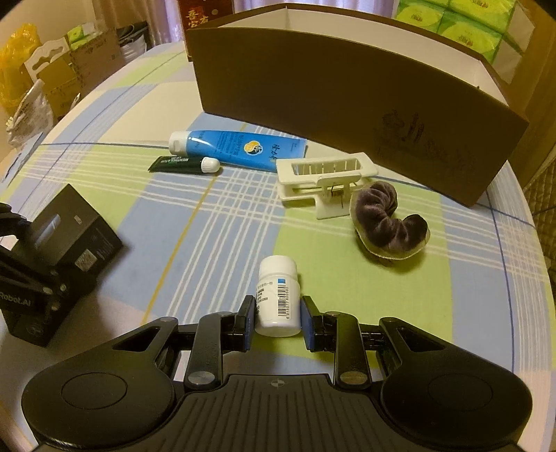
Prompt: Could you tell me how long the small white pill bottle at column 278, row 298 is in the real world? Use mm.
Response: 46 mm

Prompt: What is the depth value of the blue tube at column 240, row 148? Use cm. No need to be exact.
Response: 24 cm

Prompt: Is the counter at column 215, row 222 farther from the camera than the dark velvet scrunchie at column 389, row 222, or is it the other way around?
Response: the counter

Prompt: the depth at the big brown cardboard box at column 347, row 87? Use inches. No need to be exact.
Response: 7 in

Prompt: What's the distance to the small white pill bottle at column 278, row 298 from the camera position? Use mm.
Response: 131 mm

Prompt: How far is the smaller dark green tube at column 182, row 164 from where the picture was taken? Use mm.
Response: 240 mm

